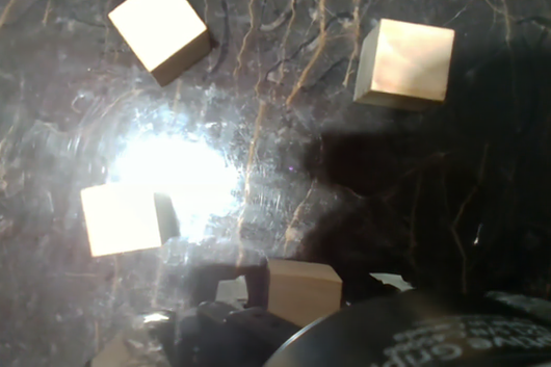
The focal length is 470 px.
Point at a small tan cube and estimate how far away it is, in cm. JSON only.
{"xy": [407, 48], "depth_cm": 19.3}
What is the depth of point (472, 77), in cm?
22.1
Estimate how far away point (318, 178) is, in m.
0.225
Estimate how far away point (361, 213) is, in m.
0.224
